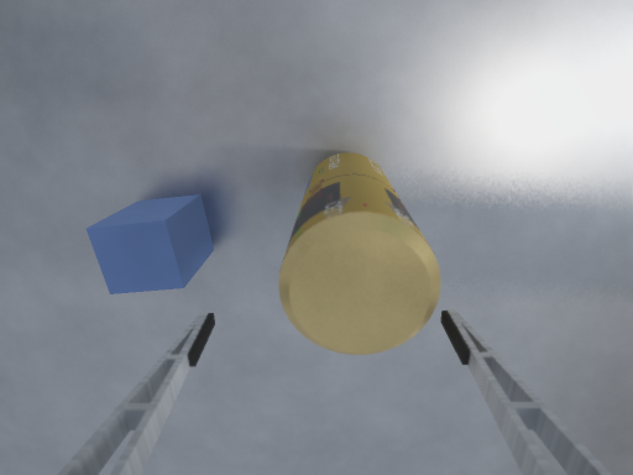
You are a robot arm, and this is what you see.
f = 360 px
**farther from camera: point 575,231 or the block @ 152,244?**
Point 575,231 is deeper.

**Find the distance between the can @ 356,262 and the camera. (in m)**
Roughly 0.111 m from the viewpoint.

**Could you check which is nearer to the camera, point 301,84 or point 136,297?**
Looks like point 301,84.

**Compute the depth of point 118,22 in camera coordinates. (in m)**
Depth: 0.210 m.

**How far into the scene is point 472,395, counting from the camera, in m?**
Point 472,395 sits about 0.296 m away.

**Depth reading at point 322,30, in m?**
Its depth is about 0.206 m.

